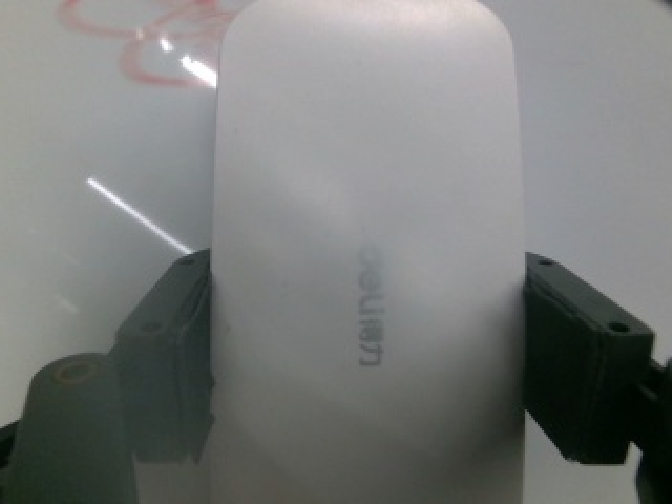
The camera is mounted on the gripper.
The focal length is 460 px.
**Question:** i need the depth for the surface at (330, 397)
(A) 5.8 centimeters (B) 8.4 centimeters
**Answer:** (B) 8.4 centimeters

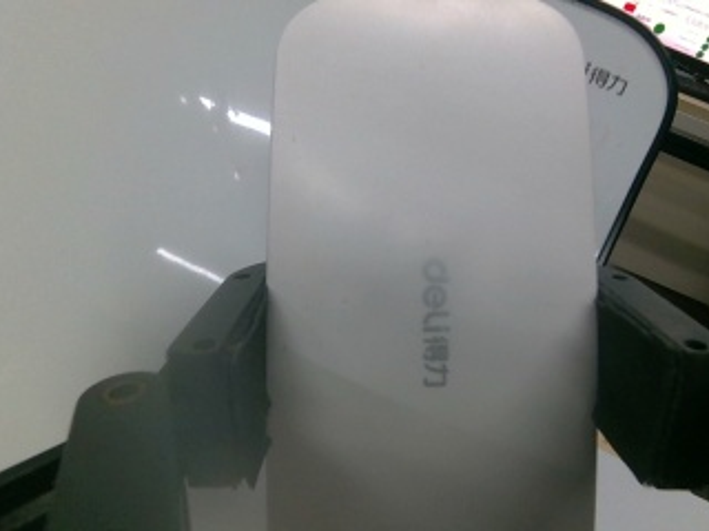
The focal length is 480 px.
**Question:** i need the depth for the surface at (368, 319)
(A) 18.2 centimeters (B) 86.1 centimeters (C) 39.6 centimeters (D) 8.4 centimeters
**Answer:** (D) 8.4 centimeters

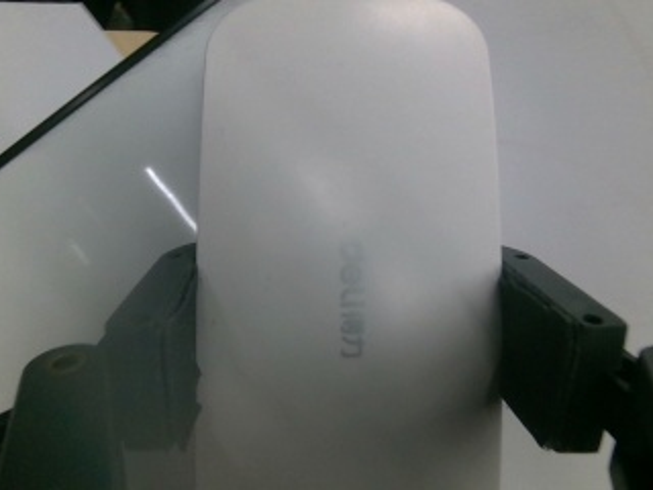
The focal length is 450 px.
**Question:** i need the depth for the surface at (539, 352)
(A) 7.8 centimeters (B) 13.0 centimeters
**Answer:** (A) 7.8 centimeters

